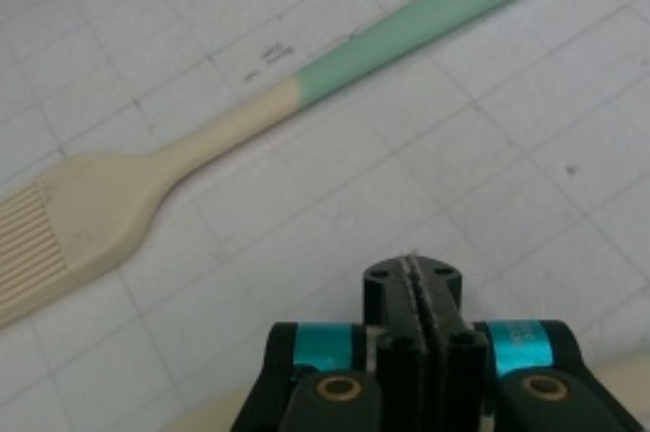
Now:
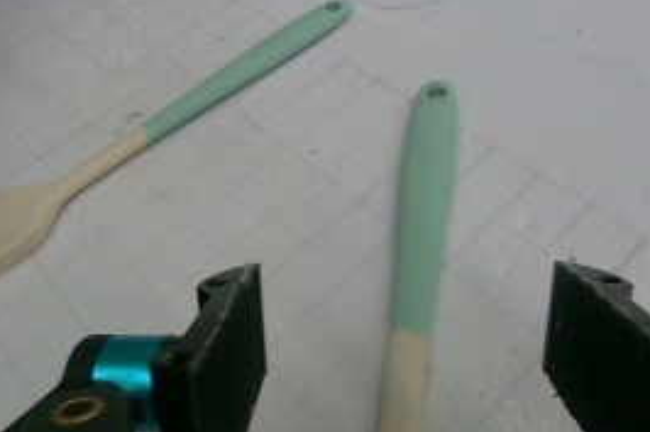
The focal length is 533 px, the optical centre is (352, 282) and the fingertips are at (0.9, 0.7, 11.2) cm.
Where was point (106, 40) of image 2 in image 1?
out of view
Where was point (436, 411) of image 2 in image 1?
out of view
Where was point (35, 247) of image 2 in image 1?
[122, 258]
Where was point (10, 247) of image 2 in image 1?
[89, 258]
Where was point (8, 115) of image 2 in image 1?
[94, 21]
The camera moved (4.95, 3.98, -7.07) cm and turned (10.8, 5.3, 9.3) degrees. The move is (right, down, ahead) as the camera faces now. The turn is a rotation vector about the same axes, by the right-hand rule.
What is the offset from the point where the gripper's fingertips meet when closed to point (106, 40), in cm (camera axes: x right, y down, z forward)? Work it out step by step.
Match in image 1: out of view, so can't triangulate
Depth by eye: about 25.3 cm
Right of the camera: about -11.8 cm
Down from the camera: about -11.6 cm
Offset = (right, down, depth) - fingertips = (-11.8, -11.6, 25.3) - (0.9, 0.7, 11.2) = (-12.7, -12.3, 14.1) cm
Between the fingers? no
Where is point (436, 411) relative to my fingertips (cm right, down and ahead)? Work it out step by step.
Match in image 1: out of view, so can't triangulate
Depth by eye: about 14.4 cm
Right of the camera = (x - centre x) * depth / focal length = (436 - 352) * 14.4 / 533 = 2.3 cm
Down from the camera = (y - centre y) * depth / focal length = (411 - 282) * 14.4 / 533 = 3.5 cm
Offset = (right, down, depth) - fingertips = (2.3, 3.5, 14.4) - (0.9, 0.7, 11.2) = (1.4, 2.8, 3.2) cm
Between the fingers? no
